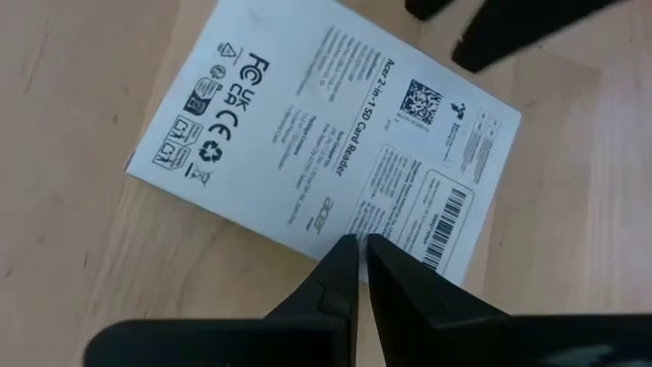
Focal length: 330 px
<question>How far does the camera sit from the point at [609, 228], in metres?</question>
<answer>Roughly 0.144 m from the viewpoint.</answer>
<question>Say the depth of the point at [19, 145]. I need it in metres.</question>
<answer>0.102 m or so.</answer>
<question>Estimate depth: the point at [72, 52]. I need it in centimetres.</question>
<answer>It's 10.7 cm away.</answer>
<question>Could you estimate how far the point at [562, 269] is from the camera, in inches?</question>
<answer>Approximately 5.4 in.</answer>
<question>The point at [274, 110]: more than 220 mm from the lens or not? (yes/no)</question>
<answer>no</answer>
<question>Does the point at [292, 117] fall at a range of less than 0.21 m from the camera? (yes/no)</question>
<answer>yes</answer>
